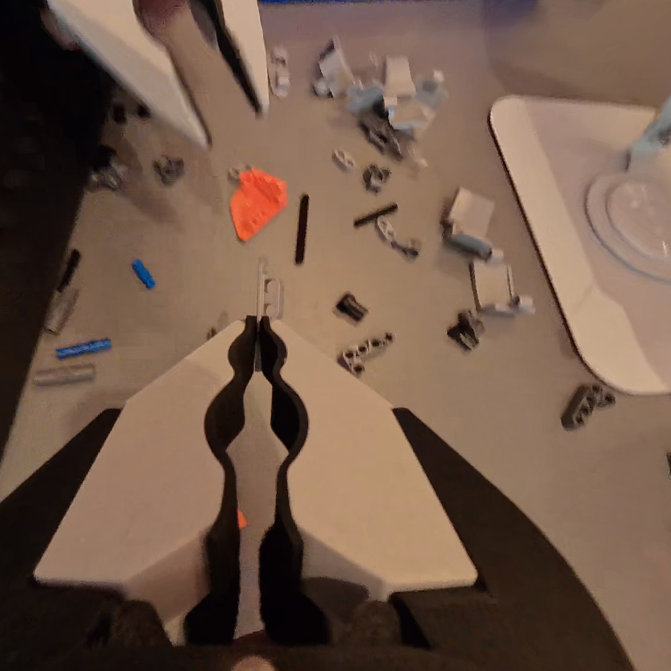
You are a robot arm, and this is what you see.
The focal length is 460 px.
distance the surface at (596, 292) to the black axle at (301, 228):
0.18 meters
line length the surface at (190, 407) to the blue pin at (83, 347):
0.13 meters
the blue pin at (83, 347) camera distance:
0.19 meters
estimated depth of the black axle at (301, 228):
0.26 meters
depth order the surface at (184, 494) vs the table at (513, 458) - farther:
the table at (513, 458)
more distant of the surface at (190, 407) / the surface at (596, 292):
the surface at (596, 292)
